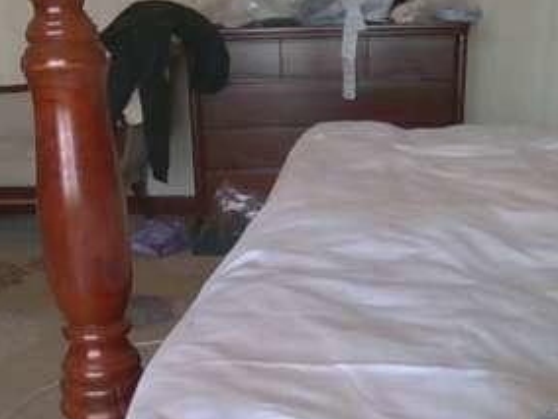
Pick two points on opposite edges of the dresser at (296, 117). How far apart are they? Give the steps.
True span ≈ 115.9 cm
Opposite edges: (191, 120), (462, 113)
Apparent span = √((462 − 191)² + (120 − 113)²) = 271 px
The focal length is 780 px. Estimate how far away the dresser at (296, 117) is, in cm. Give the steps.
Distance from the camera = focal length × true span ÷ apparent span = 780 × 115.9 ÷ 271 = 333.6 cm
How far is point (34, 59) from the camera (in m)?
0.77
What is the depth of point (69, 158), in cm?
80.7
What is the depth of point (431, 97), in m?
3.23
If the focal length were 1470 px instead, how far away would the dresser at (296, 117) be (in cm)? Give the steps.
Distance from the camera = focal length × true span ÷ apparent span = 1470 × 115.9 ÷ 271 = 628.7 cm
